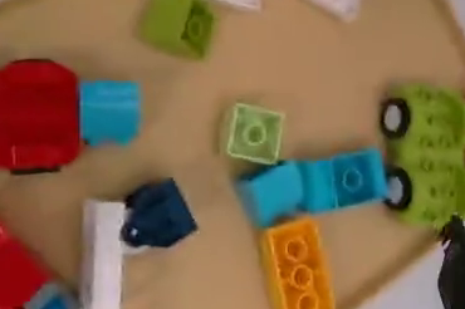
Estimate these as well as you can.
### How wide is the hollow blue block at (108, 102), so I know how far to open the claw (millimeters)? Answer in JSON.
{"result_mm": 32}

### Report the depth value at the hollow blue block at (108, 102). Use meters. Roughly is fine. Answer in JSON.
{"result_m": 0.27}

